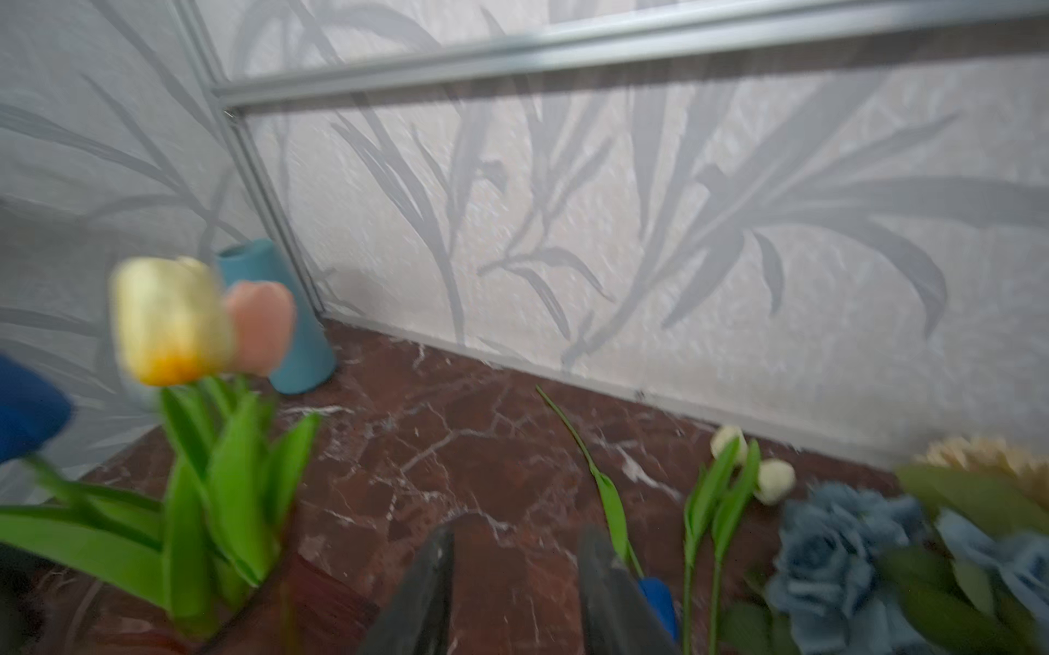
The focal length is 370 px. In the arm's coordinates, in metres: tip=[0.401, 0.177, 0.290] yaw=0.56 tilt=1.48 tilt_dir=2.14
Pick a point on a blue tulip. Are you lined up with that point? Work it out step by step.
Blue tulip: at (653, 585)
Where the gripper would land if lowered straight down: below the picture
Gap right in the picture ≈ 0.088 m
Gap up in the picture ≈ 0.102 m
Picture right, in the arm's axes = (cos(yaw), sin(yaw)) = (cos(0.56), sin(0.56)) = (0.847, 0.531)
Picture up, in the arm's axes = (-sin(yaw), cos(yaw)) = (-0.531, 0.847)
Move = gap right · picture right + gap up · picture up = 0.088 · (0.847, 0.531) + 0.102 · (-0.531, 0.847) = (0.020, 0.133) m
Target = tip + move = (0.401, 0.177) + (0.020, 0.133) = (0.421, 0.310) m
Distance to move = √(0.020² + 0.133²) = 0.134 m
Lined up (within 0.02 m)? 0.134 ≥ 0.02, so no
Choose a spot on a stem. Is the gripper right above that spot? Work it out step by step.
Stem: at (715, 583)
Where the gripper would land if lowered straight down: below the picture
Gap right in the picture ≈ 0.149 m
Gap up in the picture ≈ 0.113 m
Picture right, in the arm's axes = (cos(yaw), sin(yaw)) = (cos(0.56), sin(0.56)) = (0.847, 0.531)
Picture up, in the arm's axes = (-sin(yaw), cos(yaw)) = (-0.531, 0.847)
Move = gap right · picture right + gap up · picture up = 0.149 · (0.847, 0.531) + 0.113 · (-0.531, 0.847) = (0.066, 0.175) m
Target = tip + move = (0.401, 0.177) + (0.066, 0.175) = (0.467, 0.352) m
Distance to move = √(0.066² + 0.175²) = 0.187 m
Lined up (within 0.02 m)? 0.187 ≥ 0.02, so no
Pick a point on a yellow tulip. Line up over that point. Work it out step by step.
Yellow tulip: at (172, 326)
Where the gripper would land if lowered straight down: below the picture
Gap right in the picture ≈ -0.117 m
Gap up in the picture ≈ 0.056 m
Picture right, in the arm's axes = (cos(yaw), sin(yaw)) = (cos(0.56), sin(0.56)) = (0.847, 0.531)
Picture up, in the arm's axes = (-sin(yaw), cos(yaw)) = (-0.531, 0.847)
Move = gap right · picture right + gap up · picture up = -0.117 · (0.847, 0.531) + 0.056 · (-0.531, 0.847) = (-0.129, -0.015) m
Target = tip + move = (0.401, 0.177) + (-0.129, -0.015) = (0.272, 0.162) m
Distance to move = √((-0.129)² + (-0.015)²) = 0.130 m
Lined up before moving (within 0.02 m)? 0.130 ≥ 0.02, so no
